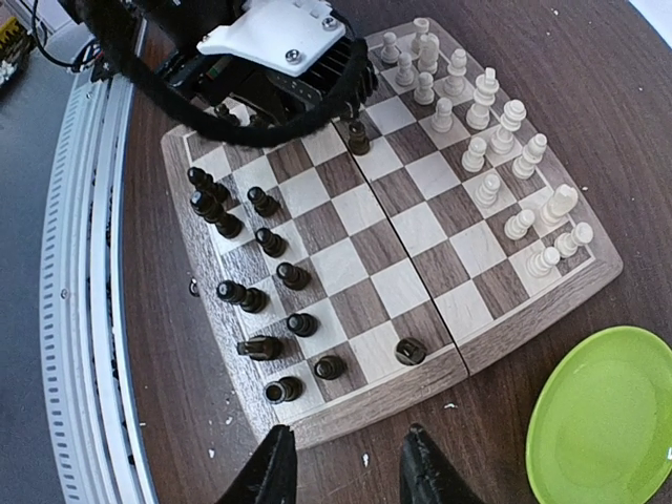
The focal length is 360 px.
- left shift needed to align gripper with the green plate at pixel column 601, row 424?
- No
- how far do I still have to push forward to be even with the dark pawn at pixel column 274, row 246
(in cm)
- 15.1 cm or so.
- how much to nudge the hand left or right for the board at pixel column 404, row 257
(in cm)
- Probably 3.9 cm right.
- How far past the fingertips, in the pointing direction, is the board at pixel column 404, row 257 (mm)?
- Still 144 mm.
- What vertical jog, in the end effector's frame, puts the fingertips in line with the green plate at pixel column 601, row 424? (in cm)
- Go 10.7 cm down.
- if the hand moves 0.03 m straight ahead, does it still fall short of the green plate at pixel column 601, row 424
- Yes
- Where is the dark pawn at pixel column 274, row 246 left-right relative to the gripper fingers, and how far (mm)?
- It's 46 mm left.
